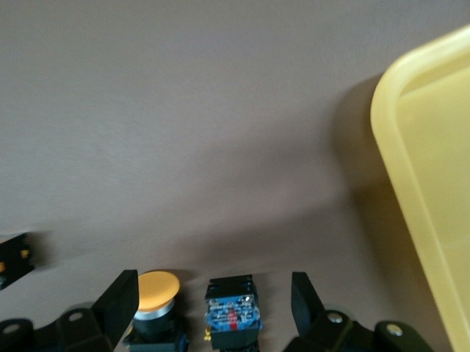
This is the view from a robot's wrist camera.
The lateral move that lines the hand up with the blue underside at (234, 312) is 10 millimetres right.
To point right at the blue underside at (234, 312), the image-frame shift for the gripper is down.
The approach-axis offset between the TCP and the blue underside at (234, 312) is 20 millimetres.
